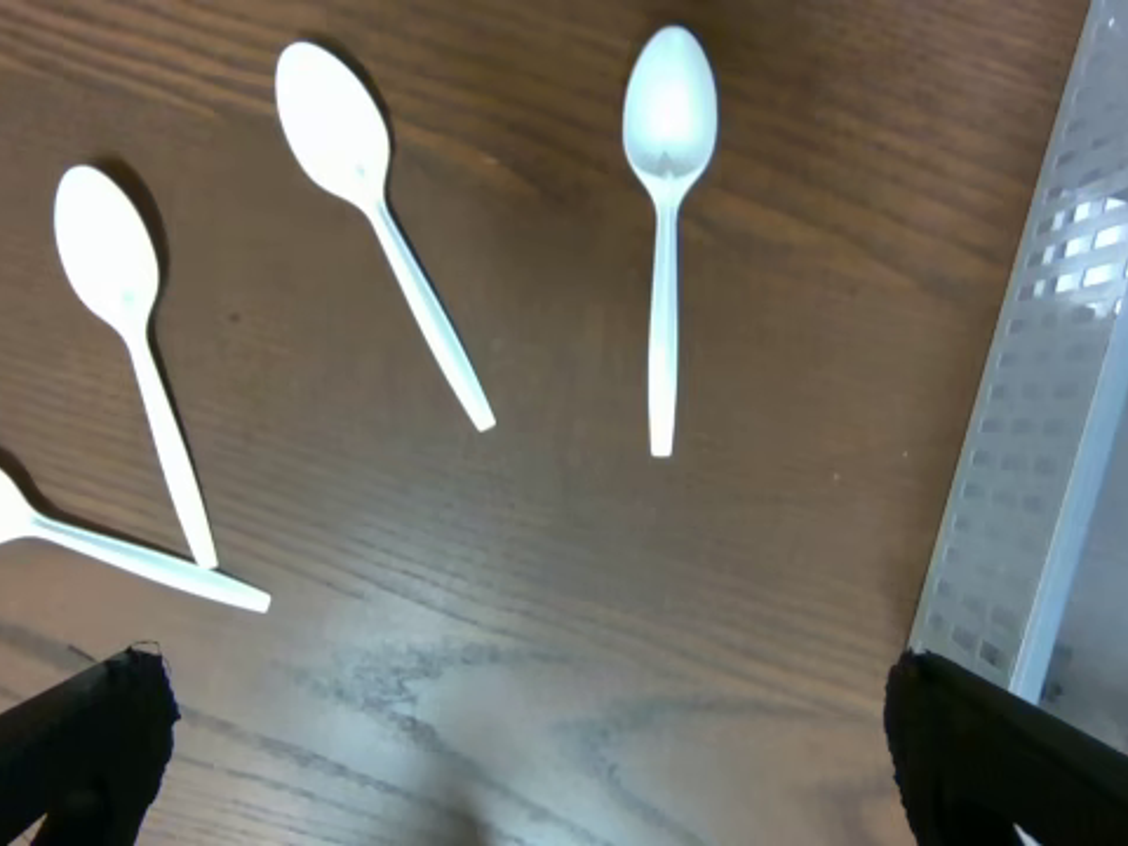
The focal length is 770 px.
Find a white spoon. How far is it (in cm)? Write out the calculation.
Location: (104, 245)
Edges: (78, 168), (212, 567)
Apparent size = sqrt((212 - 78)**2 + (567 - 168)**2) = 421 px
Actual size ~ 17.0 cm
Distance from the camera = focal length * actual size / apparent size = 770 * 17.0 / 421 = 31.1 cm
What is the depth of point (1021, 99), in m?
0.310
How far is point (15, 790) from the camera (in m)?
0.069
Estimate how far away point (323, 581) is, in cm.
32.0
